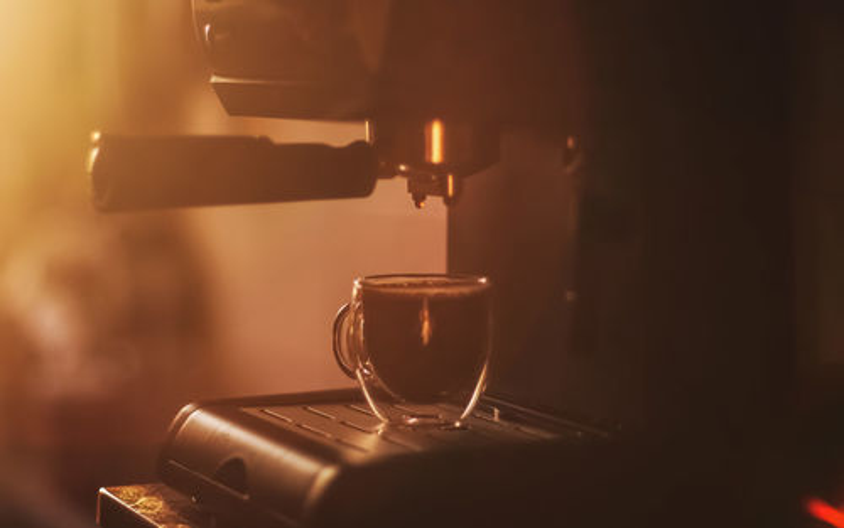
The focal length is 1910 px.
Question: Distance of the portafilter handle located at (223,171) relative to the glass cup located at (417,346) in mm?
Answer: My estimate is 124 millimeters.

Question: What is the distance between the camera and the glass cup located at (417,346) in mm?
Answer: Estimated at 859 millimeters.

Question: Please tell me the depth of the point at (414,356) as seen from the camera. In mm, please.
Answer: About 859 millimeters.

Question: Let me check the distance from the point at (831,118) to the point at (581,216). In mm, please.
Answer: Best guess: 133 millimeters.

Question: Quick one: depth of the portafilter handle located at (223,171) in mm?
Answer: The portafilter handle located at (223,171) sits about 806 millimeters away.

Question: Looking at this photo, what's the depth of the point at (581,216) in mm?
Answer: That's 897 millimeters.

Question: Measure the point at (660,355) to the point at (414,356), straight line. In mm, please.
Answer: 110 millimeters or so.

